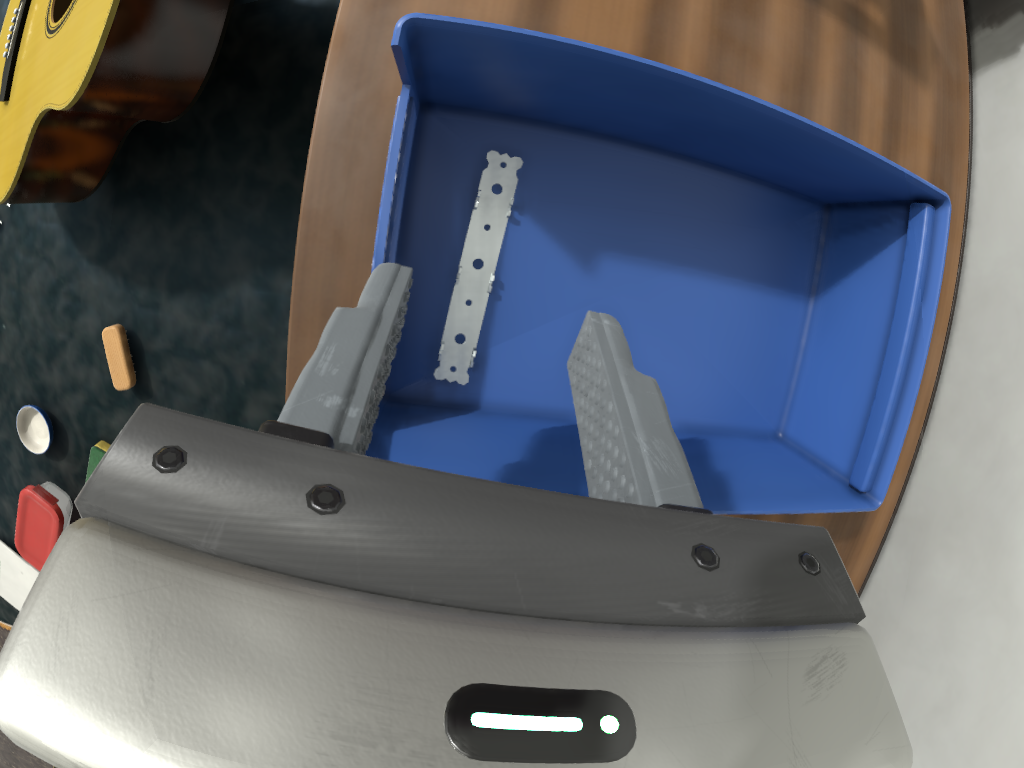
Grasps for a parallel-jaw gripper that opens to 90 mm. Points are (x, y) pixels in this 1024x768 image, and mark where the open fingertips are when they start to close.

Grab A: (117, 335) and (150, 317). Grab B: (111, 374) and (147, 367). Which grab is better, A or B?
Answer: B

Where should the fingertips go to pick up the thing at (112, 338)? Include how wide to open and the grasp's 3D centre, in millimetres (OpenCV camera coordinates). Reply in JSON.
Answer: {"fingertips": [[102, 345], [144, 342]], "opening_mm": 82, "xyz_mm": [-571, -59, 623]}

